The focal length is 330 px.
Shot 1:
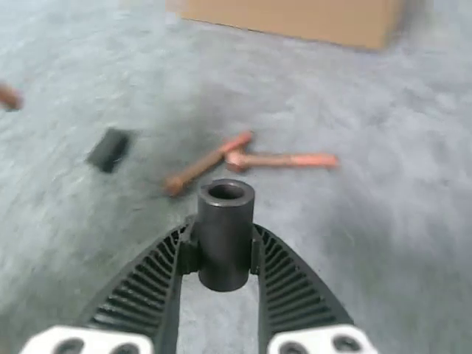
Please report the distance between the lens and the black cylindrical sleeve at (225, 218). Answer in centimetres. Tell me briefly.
The camera is 11.1cm from the black cylindrical sleeve at (225, 218).
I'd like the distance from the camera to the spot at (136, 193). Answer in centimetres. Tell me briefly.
Maybe 25.2cm.
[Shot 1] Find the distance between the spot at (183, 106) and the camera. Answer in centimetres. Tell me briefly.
Roughly 27.4cm from the viewpoint.
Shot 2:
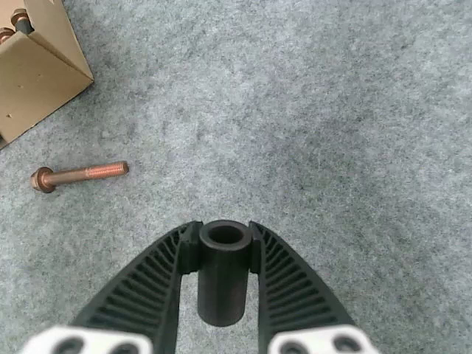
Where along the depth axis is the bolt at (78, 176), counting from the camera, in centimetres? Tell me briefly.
The depth is 25.2cm.
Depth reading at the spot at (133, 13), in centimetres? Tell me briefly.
About 28.4cm.
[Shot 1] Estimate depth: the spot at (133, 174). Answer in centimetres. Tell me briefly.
25.9cm from the camera.
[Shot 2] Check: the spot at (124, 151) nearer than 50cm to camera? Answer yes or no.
yes
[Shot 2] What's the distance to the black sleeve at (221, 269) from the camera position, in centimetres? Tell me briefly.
Roughly 11.8cm.
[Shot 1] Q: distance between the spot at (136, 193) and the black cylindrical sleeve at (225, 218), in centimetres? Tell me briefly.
Approximately 15.7cm.
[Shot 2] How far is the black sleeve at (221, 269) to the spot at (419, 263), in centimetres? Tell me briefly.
Around 12.6cm, point to point.
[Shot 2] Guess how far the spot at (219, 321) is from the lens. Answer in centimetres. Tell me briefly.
Estimated at 13.2cm.
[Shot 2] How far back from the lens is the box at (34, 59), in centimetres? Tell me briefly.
Roughly 23.0cm.
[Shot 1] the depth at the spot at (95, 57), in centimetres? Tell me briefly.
About 31.4cm from the camera.
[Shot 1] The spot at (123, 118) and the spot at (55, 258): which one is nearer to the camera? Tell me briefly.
The spot at (55, 258) is nearer.
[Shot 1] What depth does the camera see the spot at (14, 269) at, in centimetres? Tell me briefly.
The depth is 24.5cm.
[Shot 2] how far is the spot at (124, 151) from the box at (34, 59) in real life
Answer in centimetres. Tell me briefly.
About 8.5cm.
